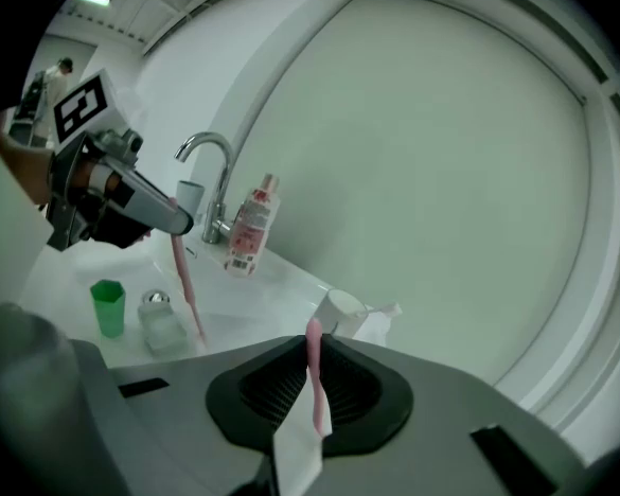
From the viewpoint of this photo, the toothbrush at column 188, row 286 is 0.147 m away.
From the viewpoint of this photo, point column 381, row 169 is 0.413 m away.
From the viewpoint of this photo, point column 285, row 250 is 0.530 m away.
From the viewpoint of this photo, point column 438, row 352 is 0.393 m away.
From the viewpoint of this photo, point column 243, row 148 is 0.556 m away.
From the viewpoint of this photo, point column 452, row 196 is 0.356 m away.
